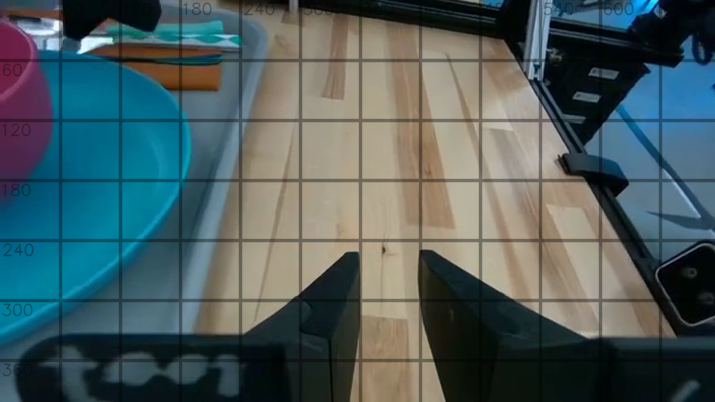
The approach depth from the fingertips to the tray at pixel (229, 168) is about 15.0 centimeters.
